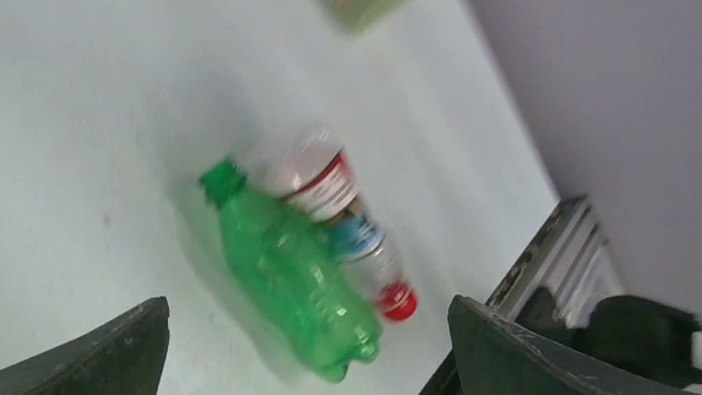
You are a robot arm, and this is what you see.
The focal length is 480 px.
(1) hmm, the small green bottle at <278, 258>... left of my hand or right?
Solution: left
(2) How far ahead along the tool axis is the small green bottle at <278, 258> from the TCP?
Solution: about 10.5 centimetres
